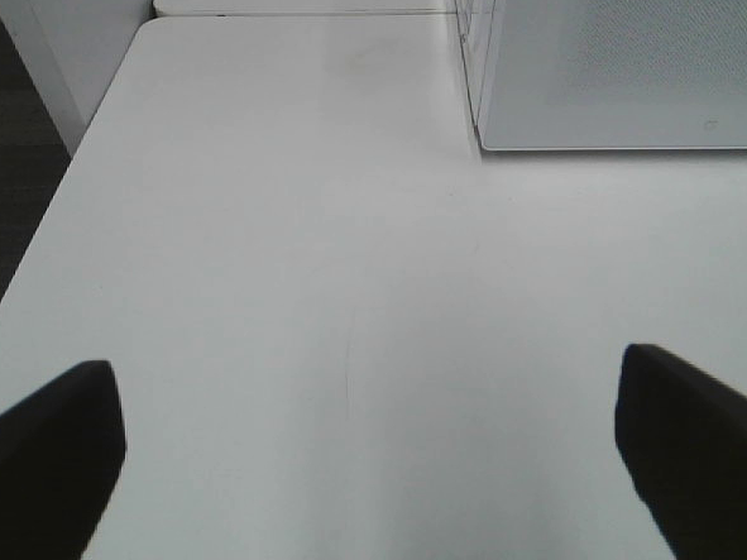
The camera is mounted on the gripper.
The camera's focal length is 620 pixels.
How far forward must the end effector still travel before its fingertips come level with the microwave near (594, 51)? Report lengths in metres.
about 0.364 m
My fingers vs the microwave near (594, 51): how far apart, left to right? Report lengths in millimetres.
172 mm right
